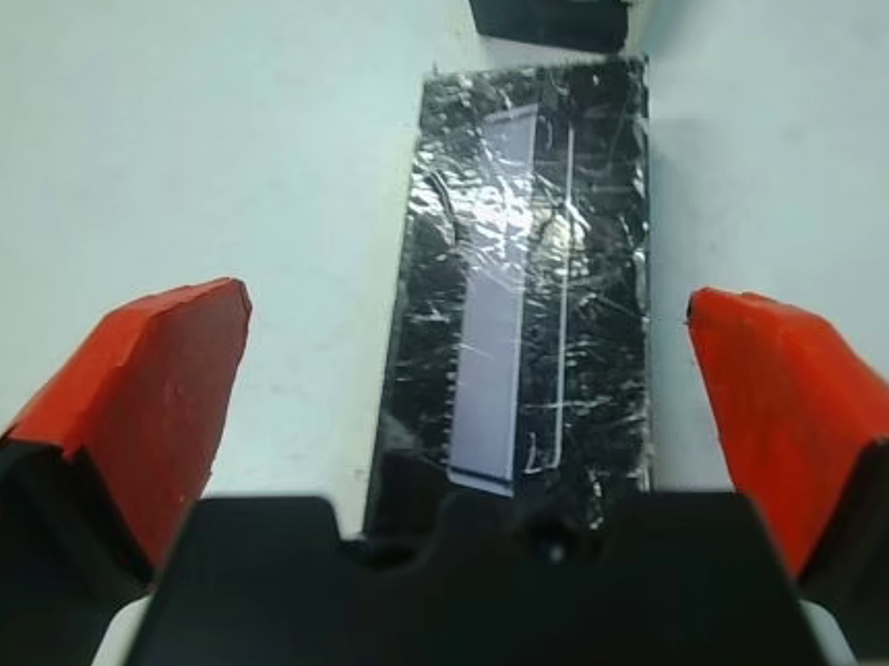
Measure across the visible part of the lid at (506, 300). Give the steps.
Real size: about 5.2 cm
Edges: (395, 300), (648, 300)
Apparent size = 648 - 395 = 253 px
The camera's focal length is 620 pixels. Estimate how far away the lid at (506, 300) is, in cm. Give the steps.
Depth = focal length * real size / apparent size = 620 * 5.2 / 253 = 12.7 cm
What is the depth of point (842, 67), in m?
0.16
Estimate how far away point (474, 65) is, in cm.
17.8
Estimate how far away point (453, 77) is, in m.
0.15
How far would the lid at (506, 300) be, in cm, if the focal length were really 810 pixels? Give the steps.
Depth = focal length * real size / apparent size = 810 * 5.2 / 253 = 16.6 cm
